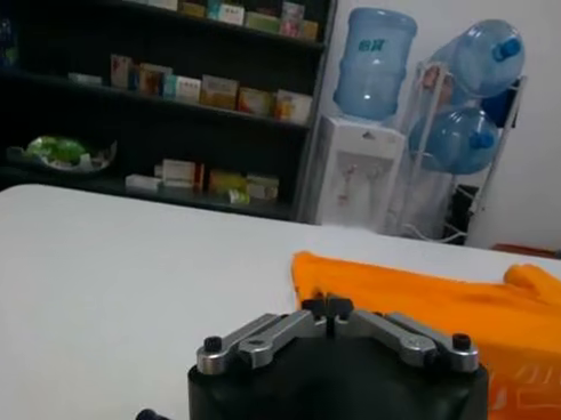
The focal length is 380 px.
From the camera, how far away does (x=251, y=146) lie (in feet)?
5.727

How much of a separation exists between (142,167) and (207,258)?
1425 millimetres

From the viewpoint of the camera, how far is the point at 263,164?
1773mm

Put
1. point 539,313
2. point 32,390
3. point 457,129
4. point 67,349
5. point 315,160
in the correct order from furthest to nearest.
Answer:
1. point 315,160
2. point 457,129
3. point 539,313
4. point 67,349
5. point 32,390

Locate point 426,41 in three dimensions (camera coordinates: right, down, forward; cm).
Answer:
(65.9, -75.8, 166.2)

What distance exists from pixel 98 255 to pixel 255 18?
1.315m

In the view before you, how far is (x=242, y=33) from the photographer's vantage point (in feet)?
4.870

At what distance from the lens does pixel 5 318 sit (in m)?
0.325

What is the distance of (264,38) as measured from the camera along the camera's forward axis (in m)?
1.483

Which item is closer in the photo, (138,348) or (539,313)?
(138,348)

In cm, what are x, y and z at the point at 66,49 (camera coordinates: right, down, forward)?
(-88.0, -66.2, 161.3)

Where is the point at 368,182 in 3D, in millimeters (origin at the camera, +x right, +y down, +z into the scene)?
(354, -112, 1497)

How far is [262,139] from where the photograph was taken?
1737mm

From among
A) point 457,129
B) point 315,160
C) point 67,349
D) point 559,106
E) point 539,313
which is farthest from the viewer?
point 559,106

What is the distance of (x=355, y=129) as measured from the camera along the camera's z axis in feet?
4.584

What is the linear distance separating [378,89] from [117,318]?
1345 mm

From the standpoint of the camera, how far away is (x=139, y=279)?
40.7 centimetres

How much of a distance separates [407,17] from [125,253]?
1.347 metres

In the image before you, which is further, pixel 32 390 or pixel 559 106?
pixel 559 106

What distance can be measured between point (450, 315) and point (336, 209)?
1.109 metres

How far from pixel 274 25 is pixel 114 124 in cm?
81.4

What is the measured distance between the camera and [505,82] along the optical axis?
1.337 m

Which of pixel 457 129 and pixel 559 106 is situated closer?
pixel 457 129
